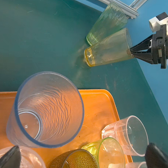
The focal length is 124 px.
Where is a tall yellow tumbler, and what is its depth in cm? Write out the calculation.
Pixel: (107, 50)
Edges: (84, 54), (130, 43)
Apparent size = √((130 - 84)² + (54 - 43)²) = 47 px
Actual size ≈ 14.9 cm
Depth = focal length × actual size / apparent size = 124 × 14.9 / 47 = 39.3 cm
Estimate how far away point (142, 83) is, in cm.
60.9
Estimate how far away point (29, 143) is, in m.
0.130
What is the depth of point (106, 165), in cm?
27.3
